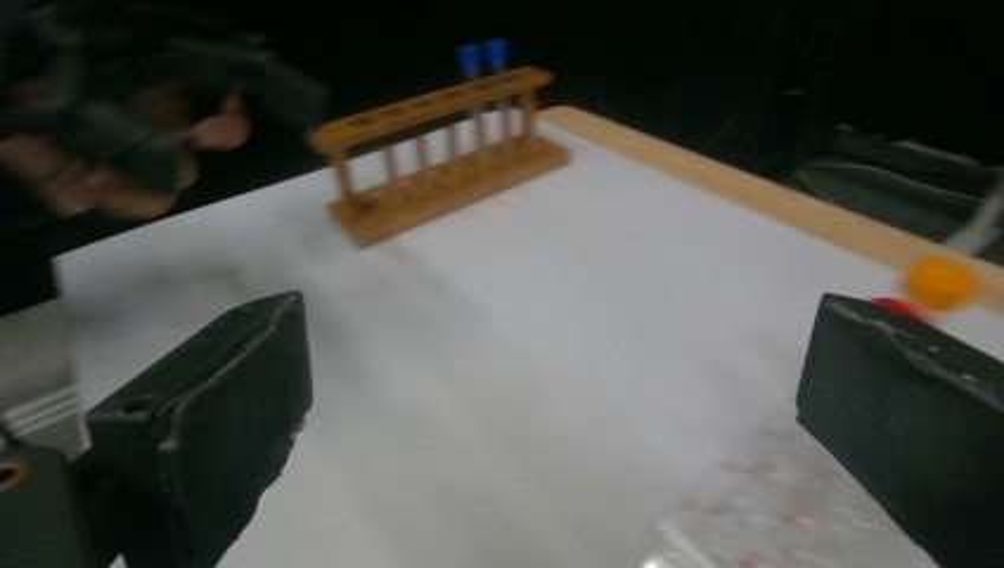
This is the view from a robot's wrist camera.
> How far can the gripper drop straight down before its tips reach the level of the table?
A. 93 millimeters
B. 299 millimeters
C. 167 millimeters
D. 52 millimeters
C
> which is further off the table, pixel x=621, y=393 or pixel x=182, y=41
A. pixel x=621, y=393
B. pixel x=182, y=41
B
